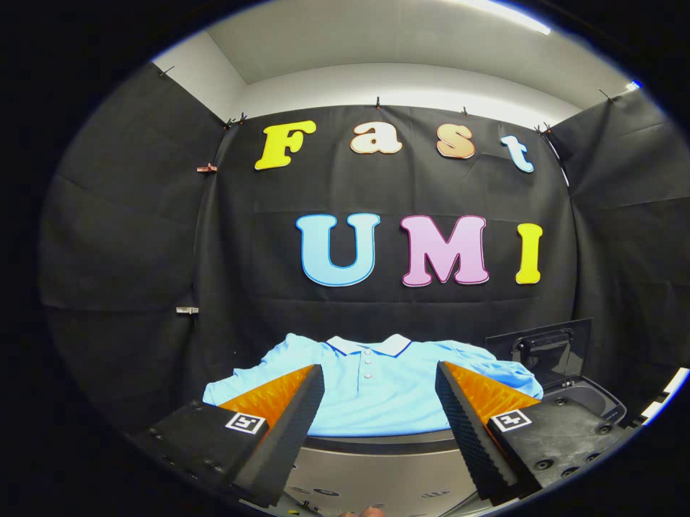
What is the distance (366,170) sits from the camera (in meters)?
0.911

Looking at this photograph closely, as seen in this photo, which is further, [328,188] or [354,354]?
[328,188]

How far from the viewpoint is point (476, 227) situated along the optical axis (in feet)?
2.748

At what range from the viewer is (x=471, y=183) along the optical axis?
86.4 cm

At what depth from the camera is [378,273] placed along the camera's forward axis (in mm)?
858

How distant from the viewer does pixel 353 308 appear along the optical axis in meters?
0.842

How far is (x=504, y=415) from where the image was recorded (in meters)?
0.053

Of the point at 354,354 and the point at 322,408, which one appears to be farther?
the point at 354,354

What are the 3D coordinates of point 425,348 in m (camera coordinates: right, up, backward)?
(0.131, -0.175, -0.353)

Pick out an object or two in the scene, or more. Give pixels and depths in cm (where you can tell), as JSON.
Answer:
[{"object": "shirt", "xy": [376, 388], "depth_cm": 23.9}, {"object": "grey curved panel", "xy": [376, 474]}, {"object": "booth wall", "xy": [390, 301], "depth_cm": 83.7}, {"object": "dark hinged lid", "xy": [549, 345], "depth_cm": 33.8}]

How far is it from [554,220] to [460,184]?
0.537 metres

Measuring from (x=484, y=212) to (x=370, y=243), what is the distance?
1.663 feet

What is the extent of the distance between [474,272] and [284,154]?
3.215 ft

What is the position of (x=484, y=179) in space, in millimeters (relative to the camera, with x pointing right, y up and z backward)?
(601, 420, -860)

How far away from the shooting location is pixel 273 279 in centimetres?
87.7

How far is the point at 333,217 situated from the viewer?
88.7 centimetres

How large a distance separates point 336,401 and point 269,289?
71.8 centimetres

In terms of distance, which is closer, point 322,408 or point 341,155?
point 322,408
